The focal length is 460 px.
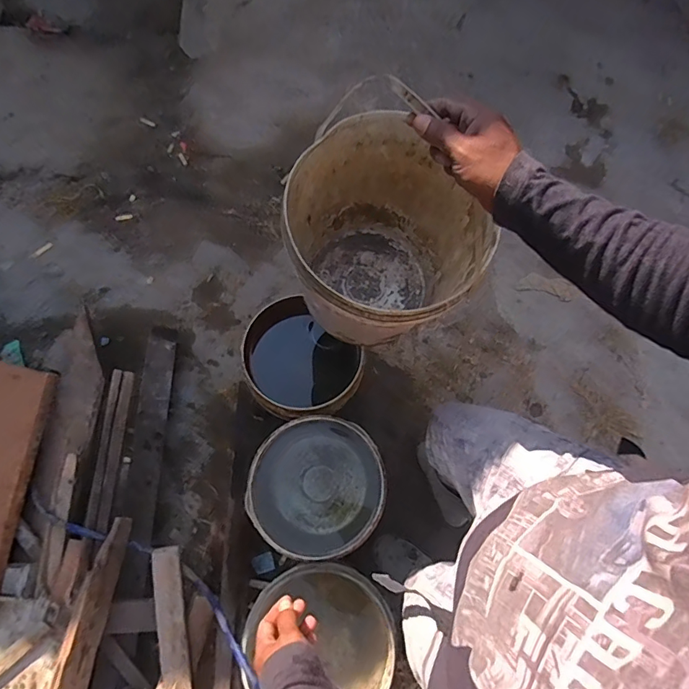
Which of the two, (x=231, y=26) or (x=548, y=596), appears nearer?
(x=548, y=596)

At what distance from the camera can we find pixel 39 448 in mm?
1190

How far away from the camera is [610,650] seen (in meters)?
0.268

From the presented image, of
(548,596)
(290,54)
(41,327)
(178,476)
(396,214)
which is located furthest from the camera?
(290,54)

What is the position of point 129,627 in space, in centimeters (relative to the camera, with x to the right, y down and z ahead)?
(-50.0, 65.7, 109.9)

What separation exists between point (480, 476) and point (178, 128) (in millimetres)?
1644

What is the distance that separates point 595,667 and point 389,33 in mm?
2024

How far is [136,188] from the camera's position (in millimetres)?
1632

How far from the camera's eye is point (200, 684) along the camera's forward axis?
1.046 meters

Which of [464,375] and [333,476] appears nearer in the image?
[333,476]

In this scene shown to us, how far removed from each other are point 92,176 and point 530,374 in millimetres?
1658

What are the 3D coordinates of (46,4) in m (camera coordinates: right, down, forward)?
(-1.168, -1.338, 1.762)

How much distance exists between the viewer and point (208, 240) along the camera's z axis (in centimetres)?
158.5

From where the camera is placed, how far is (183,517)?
1337mm

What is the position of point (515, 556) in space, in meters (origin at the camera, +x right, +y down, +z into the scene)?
(0.141, 0.173, 0.380)

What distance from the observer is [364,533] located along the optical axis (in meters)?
1.017

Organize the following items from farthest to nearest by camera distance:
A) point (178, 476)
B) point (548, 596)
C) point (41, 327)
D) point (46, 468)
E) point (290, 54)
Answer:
point (290, 54)
point (41, 327)
point (178, 476)
point (46, 468)
point (548, 596)

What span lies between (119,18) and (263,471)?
1.798 metres

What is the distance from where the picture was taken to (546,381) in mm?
1444

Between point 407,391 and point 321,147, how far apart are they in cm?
93.8

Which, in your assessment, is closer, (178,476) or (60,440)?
(60,440)

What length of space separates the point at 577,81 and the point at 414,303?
1380mm

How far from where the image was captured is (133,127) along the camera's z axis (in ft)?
5.488
